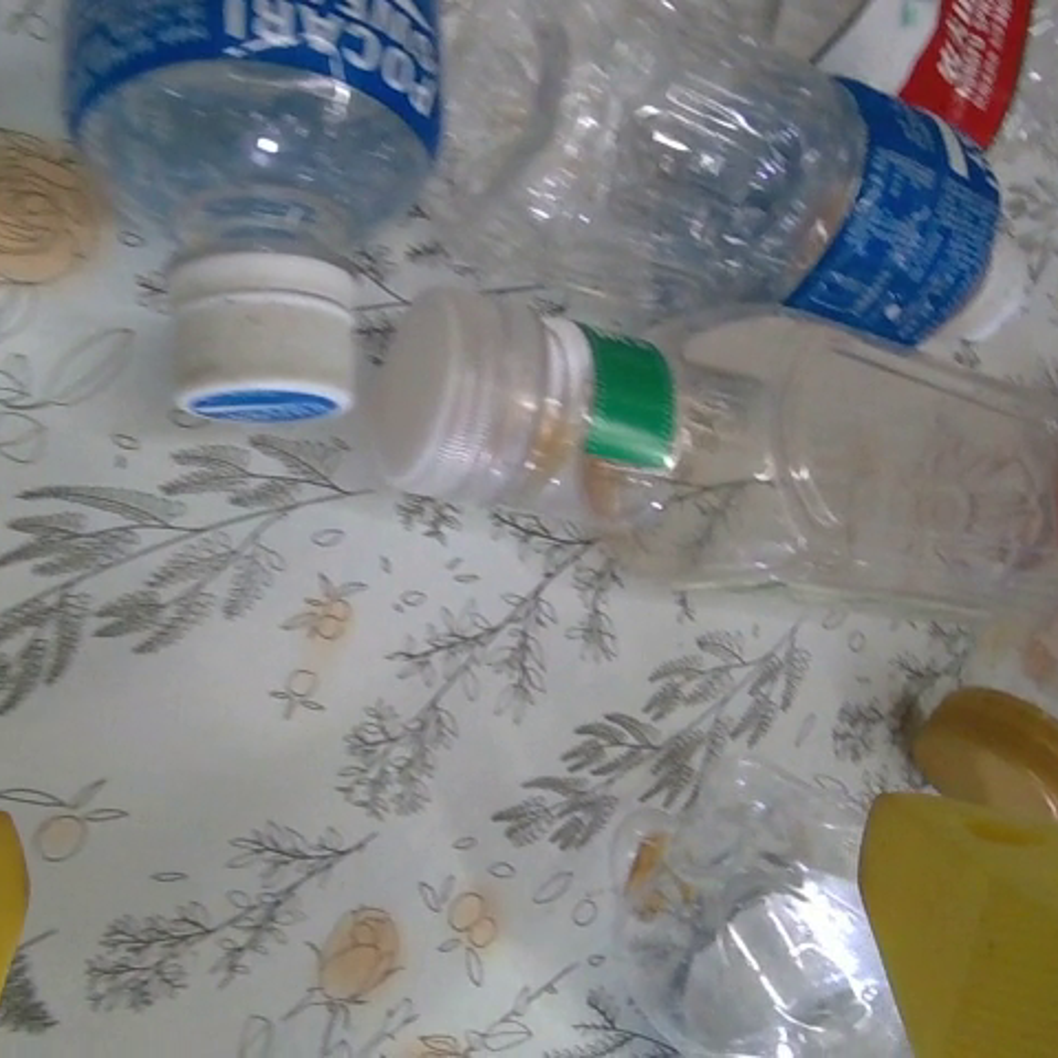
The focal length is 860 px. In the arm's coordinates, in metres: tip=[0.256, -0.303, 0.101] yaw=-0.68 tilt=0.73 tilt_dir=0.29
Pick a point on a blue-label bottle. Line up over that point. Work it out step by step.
Blue-label bottle: at (261, 76)
Going straight down, the gripper lands at: (236, 758)
Gap right in the image: about -0.014 m (as if seen from straight overhead; perspective puts the point's pixel right of the landing spot)
Gap up in the image: about 0.102 m
Image right, in the arm's axes = (cos(yaw), sin(yaw)) = (cos(-0.68), sin(-0.68)) = (0.778, -0.629)
Image up, in the arm's axes = (-sin(yaw), cos(yaw)) = (0.629, 0.778)
Move = gap right * image right + gap up * image up = -0.014 * (0.778, -0.629) + 0.102 * (0.629, 0.778) = (0.053, 0.088) m
Goal = tip + move = (0.256, -0.303) + (0.053, 0.088) = (0.309, -0.215) m
Length of the move = sqrt(0.053^2 + 0.088^2) = 0.103 m
Already lined up (within 0.02 m)? 0.103 >= 0.02, so no
